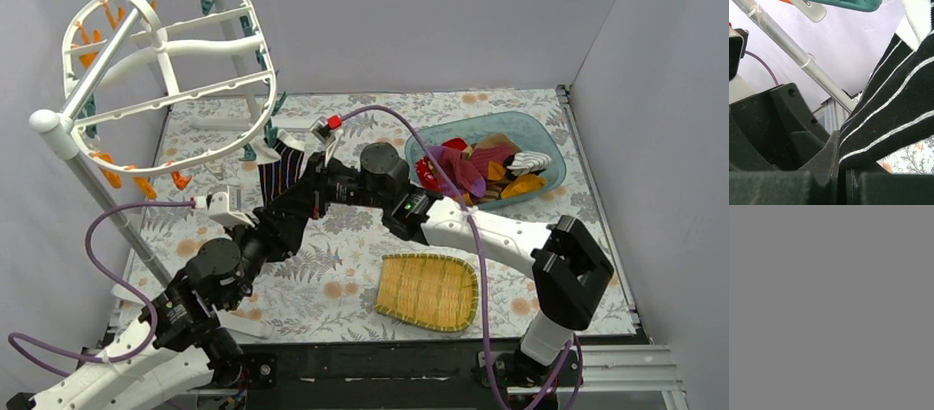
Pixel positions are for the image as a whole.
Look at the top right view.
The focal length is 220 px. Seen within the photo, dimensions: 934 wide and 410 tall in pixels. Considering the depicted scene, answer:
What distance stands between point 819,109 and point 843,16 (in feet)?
1.052

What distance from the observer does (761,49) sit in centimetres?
58.1

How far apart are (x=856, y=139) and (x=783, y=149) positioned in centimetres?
11.3

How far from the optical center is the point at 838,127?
0.614 m

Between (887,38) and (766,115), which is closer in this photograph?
(766,115)

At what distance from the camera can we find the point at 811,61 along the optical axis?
0.345 metres

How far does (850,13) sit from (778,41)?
26.8 centimetres

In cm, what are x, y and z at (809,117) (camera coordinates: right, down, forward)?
(-1.8, 1.3, 18.7)

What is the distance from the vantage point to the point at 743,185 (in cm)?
3.4

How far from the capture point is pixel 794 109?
0.596ft

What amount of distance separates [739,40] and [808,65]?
7.31 inches

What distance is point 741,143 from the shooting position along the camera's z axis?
0.139 meters

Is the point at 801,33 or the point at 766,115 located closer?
the point at 766,115

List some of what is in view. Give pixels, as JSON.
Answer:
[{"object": "black-and-white striped sock", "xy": [917, 98]}]

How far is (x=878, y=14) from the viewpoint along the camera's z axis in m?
0.518

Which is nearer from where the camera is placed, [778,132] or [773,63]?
[778,132]

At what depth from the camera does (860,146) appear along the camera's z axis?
0.276 feet

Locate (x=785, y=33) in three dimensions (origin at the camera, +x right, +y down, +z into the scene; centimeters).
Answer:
(-6.6, -9.8, 31.4)
